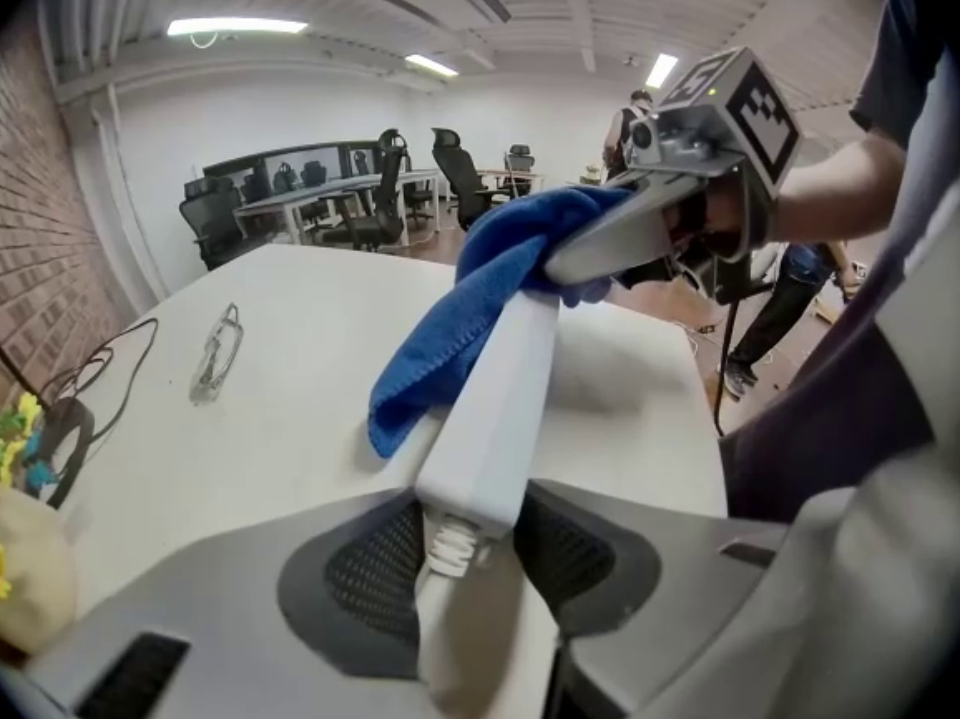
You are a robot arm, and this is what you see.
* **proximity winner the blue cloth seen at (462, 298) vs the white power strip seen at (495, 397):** The white power strip.
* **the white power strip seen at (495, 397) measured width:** 33 mm.
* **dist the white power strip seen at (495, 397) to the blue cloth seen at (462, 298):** 60 mm.
